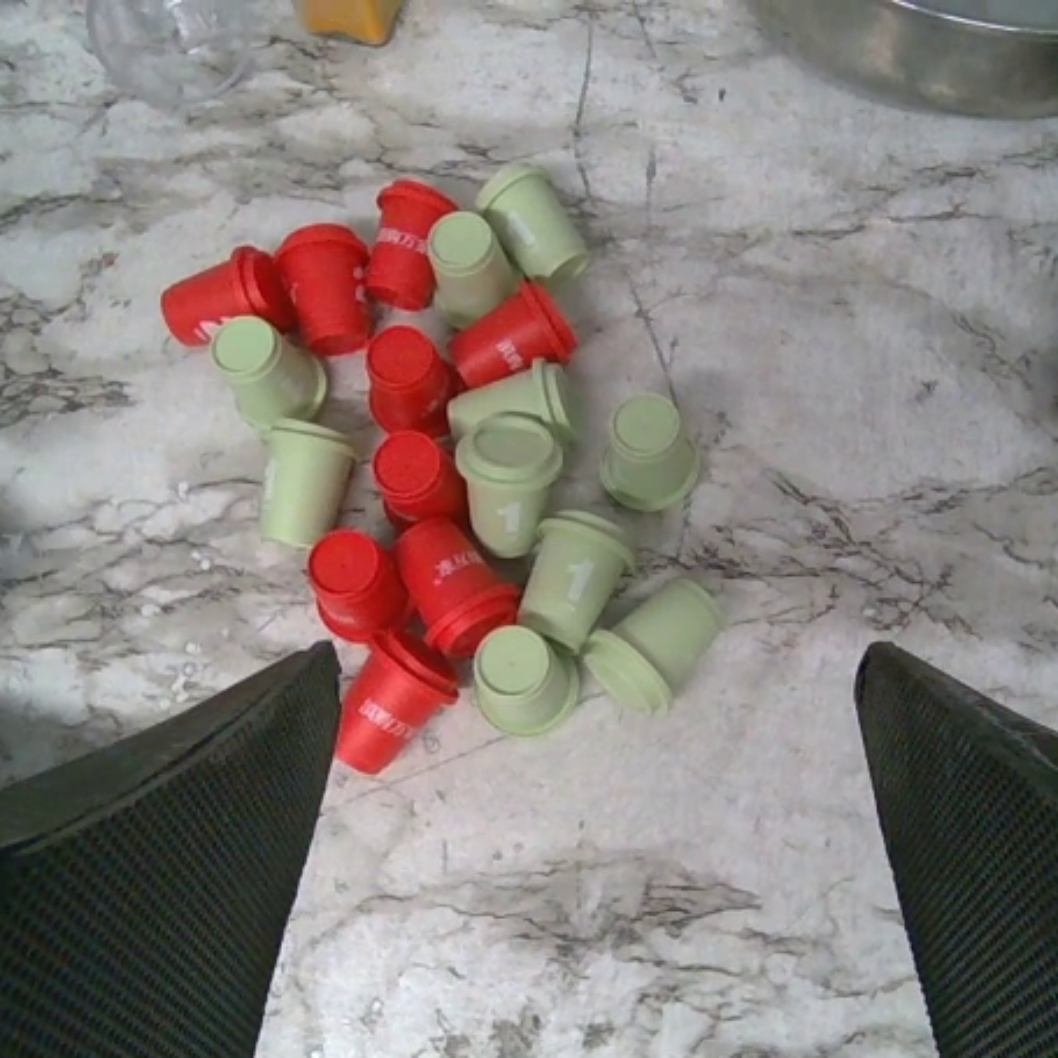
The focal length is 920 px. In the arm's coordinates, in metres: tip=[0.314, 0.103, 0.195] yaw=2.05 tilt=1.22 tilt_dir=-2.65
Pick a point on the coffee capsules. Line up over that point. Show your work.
Coffee capsules: pixel (445, 498)
Where the gripper would land: (617, 787)
Gap right in the image ≈ -0.058 m
Gap up in the image ≈ 0.095 m
Image right, in the arm's axes = (cos(yaw), sin(yaw)) = (cos(2.05), sin(2.05)) = (-0.461, 0.887)
Image up, in the arm's axes = (-sin(yaw), cos(yaw)) = (-0.887, -0.461)
Move = gap right × image right + gap up × image up = -0.058 × (-0.461, 0.887) + 0.095 × (-0.887, -0.461) = (-0.058, -0.095) m
Target = tip + move = (0.314, 0.103) + (-0.058, -0.095) = (0.256, 0.008) m
Length of the move = √((-0.058)² + (-0.095)²) = 0.111 m
Lined up before the move (within 0.02 m)? 0.111 ≥ 0.02, so no
